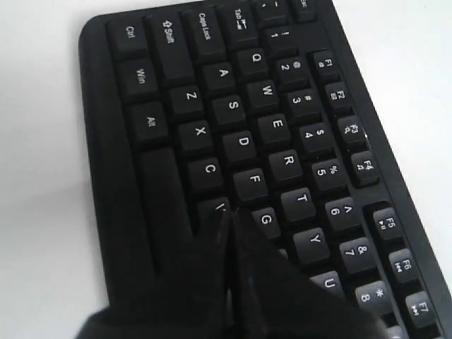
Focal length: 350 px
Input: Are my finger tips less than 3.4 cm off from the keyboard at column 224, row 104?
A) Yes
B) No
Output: B) No
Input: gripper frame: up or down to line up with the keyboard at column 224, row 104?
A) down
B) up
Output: B) up
